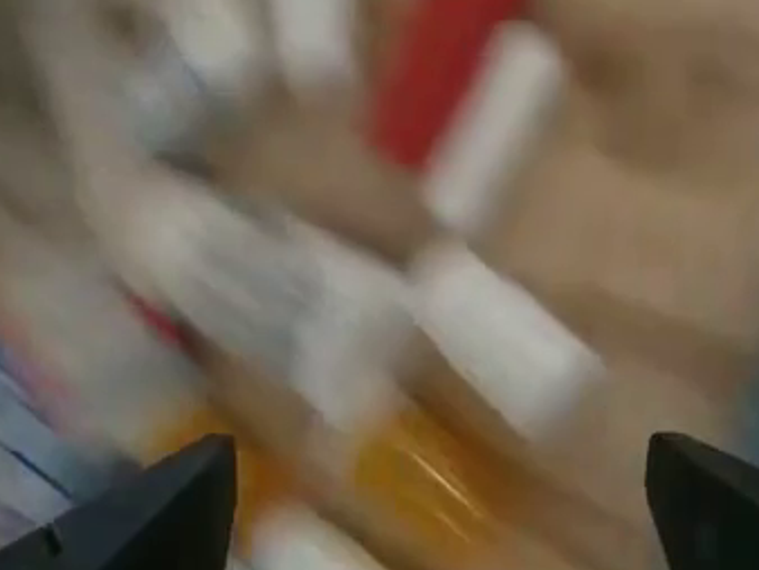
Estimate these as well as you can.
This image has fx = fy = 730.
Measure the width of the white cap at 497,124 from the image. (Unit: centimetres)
3 cm
